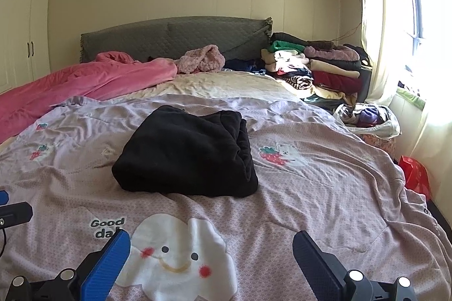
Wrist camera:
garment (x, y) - (x=187, y=154)
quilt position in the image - (x=328, y=197)
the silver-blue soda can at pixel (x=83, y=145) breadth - no silver-blue soda can visible
